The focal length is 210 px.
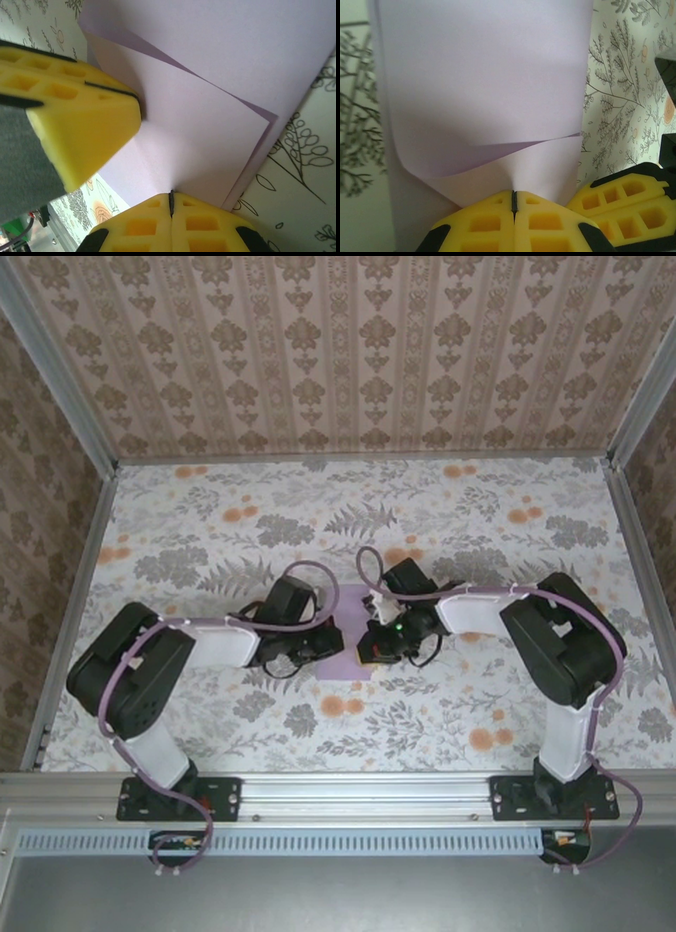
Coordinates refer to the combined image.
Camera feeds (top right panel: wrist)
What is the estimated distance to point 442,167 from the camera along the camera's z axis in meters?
0.073

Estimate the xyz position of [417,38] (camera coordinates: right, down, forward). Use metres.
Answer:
(-0.028, -0.027, 0.062)

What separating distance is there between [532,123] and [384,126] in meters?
0.062

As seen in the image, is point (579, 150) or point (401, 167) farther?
point (579, 150)

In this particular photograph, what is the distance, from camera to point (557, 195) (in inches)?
4.63

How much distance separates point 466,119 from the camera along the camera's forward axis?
0.252 feet

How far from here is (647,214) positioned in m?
0.095

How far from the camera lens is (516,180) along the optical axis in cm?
9.7

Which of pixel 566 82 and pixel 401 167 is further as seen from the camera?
pixel 566 82

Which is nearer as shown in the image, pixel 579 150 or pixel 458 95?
pixel 458 95

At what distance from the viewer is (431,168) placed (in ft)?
0.233

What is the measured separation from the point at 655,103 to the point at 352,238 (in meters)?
0.245

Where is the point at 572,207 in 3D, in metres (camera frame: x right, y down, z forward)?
(0.037, 0.048, 0.119)

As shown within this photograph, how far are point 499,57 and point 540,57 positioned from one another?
0.078 feet

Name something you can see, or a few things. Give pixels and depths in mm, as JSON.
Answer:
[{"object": "sheet", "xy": [487, 89], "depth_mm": 81}]

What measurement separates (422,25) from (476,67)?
22 millimetres

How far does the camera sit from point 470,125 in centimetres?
7.8

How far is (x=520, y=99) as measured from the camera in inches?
3.62
